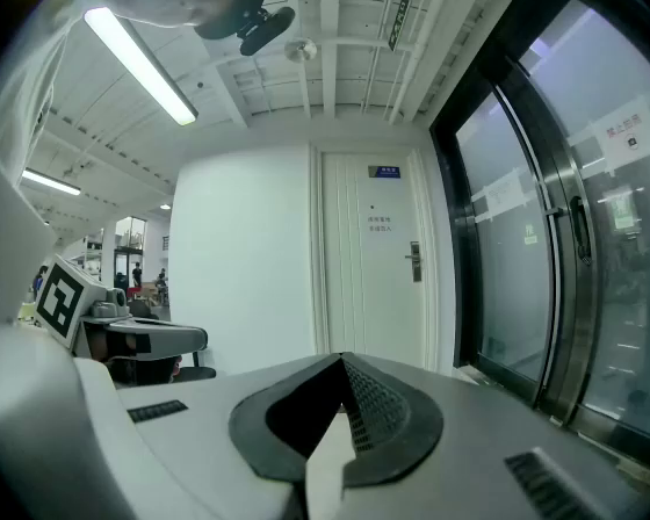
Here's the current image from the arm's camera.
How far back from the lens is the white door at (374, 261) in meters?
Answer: 1.34 meters
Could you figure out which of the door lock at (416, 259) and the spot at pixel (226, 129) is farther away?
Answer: the spot at pixel (226, 129)
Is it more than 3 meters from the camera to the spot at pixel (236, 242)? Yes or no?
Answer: no
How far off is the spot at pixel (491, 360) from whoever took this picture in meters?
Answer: 0.86 meters
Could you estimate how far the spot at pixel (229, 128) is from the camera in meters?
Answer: 1.51 meters
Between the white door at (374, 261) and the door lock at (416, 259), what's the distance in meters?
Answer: 0.36 meters
